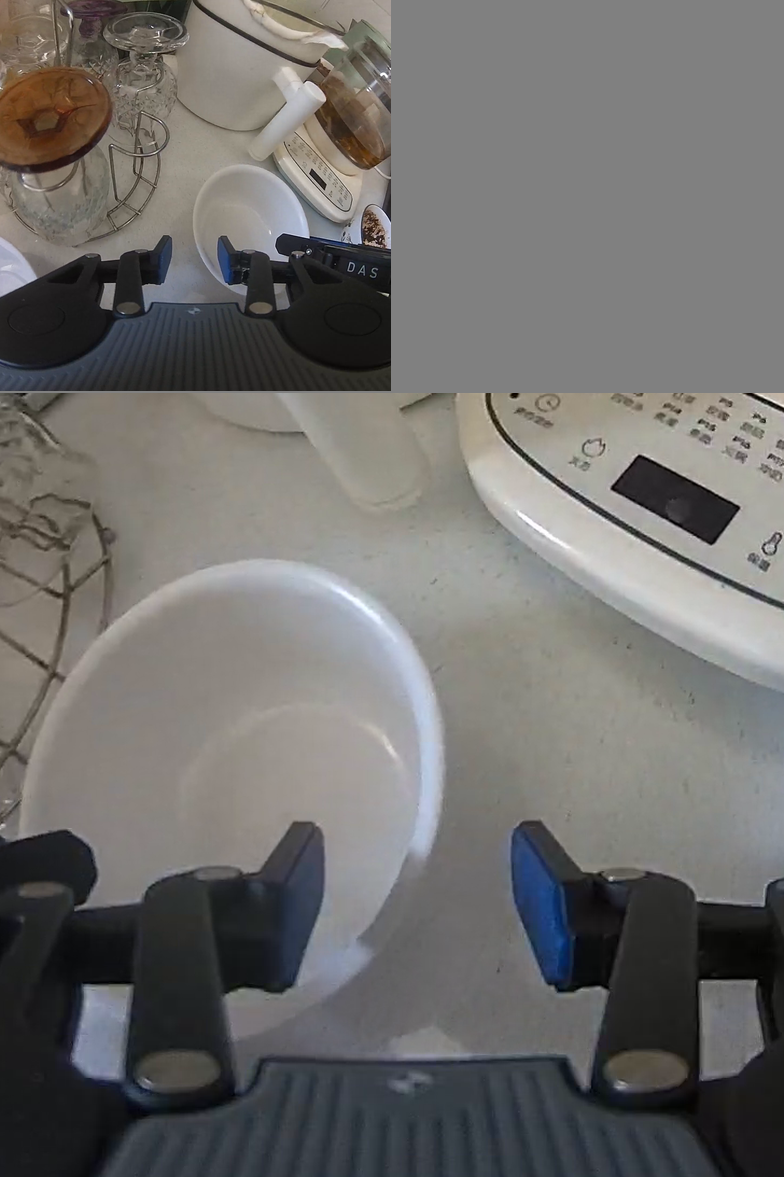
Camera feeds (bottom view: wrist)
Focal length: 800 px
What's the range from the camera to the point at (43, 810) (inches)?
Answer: The camera is 7.6 inches from the point at (43, 810).
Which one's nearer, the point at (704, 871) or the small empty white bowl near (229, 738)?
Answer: Looks like the point at (704, 871).
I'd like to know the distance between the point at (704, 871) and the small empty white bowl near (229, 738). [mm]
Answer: Estimated: 131 millimetres.
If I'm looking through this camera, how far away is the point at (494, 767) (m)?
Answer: The depth is 0.206 metres.
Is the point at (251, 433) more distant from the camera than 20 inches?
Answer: No.
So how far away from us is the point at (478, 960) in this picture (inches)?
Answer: The point at (478, 960) sits about 7.6 inches away.
